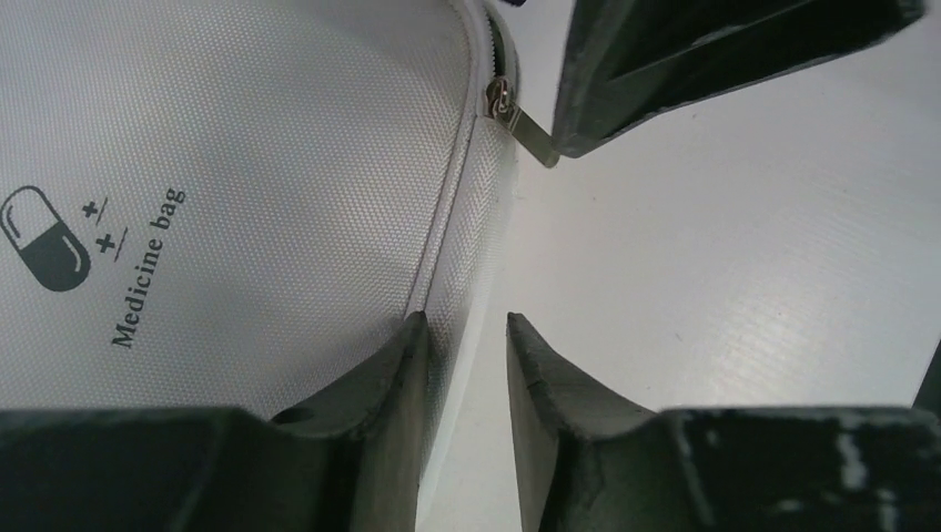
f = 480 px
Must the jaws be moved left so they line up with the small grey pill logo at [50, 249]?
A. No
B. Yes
B.
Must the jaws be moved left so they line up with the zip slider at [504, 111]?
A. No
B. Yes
A.
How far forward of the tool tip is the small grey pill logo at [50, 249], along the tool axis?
20 millimeters.
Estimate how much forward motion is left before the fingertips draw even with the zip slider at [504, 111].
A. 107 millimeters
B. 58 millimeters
B.
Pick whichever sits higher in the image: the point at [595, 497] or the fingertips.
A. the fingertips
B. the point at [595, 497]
A.
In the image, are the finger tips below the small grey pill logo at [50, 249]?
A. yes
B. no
A.
